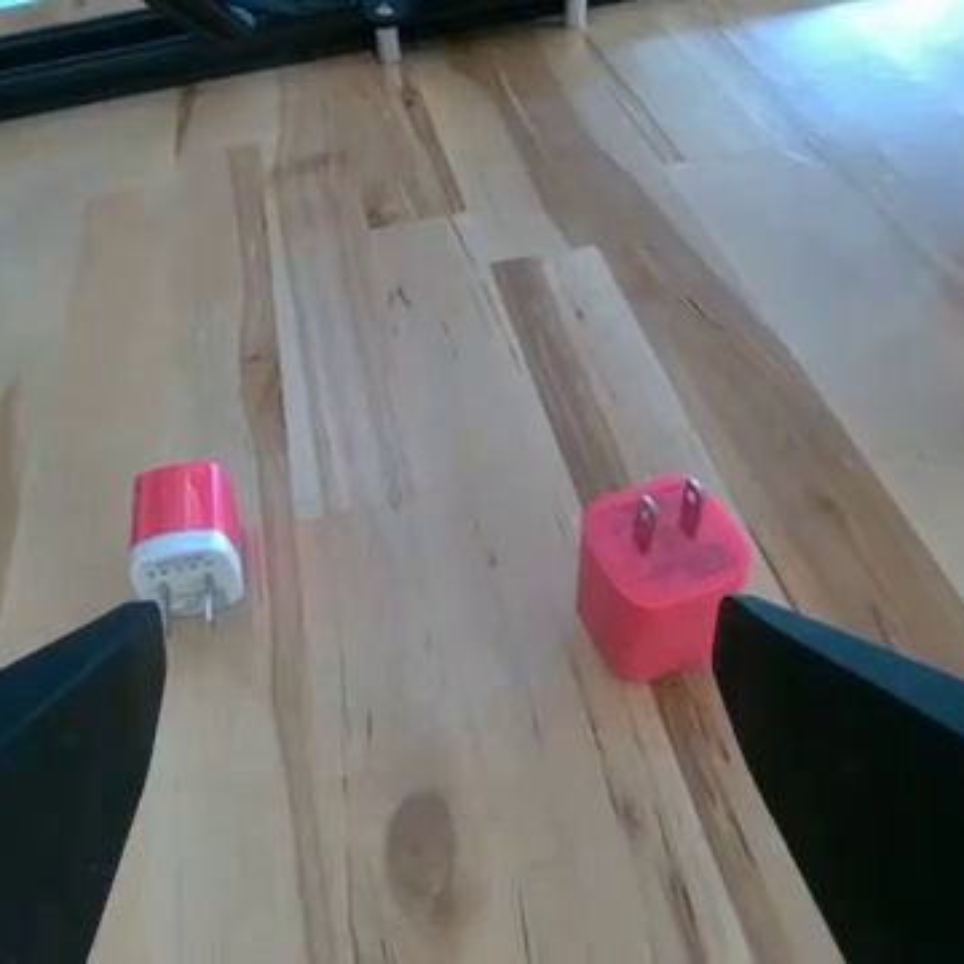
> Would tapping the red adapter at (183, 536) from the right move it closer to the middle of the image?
no
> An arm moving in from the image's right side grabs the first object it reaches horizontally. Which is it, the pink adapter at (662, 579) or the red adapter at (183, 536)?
the pink adapter
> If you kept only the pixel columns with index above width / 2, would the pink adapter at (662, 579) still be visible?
yes
